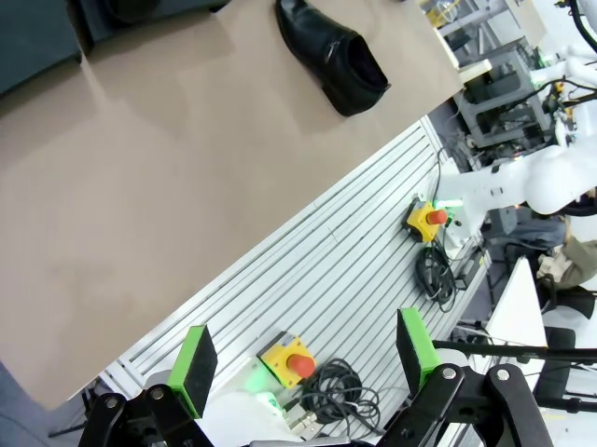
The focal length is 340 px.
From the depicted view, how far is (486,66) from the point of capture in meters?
1.118

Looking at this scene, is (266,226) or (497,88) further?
(497,88)

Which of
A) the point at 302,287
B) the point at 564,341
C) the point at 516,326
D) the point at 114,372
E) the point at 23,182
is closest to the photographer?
the point at 23,182

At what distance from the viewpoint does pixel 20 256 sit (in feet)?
0.993

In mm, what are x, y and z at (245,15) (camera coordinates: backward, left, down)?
(-495, 98, -369)

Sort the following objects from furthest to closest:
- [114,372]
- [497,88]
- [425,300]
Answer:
[497,88], [425,300], [114,372]

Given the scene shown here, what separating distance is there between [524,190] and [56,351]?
95.0cm

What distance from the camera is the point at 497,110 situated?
2.317 metres

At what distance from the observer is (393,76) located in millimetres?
686

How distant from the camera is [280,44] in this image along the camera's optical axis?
0.529 meters

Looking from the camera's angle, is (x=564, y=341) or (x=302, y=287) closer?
(x=302, y=287)

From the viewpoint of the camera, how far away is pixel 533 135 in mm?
2096

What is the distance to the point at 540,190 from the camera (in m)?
0.638

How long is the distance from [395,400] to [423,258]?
38.9 centimetres

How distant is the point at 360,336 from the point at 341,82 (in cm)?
54.4

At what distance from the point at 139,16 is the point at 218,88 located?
17.0cm

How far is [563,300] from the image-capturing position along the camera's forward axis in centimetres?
200.7

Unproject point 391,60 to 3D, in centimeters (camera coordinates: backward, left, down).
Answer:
(-68.9, -20.2, -38.8)

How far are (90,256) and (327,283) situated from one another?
18.79 inches

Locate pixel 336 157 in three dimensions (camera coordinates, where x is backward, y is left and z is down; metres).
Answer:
(-0.572, -0.058, -0.124)

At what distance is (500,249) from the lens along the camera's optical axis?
2498 mm

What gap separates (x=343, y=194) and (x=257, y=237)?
32.3 cm

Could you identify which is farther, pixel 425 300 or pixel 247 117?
pixel 425 300
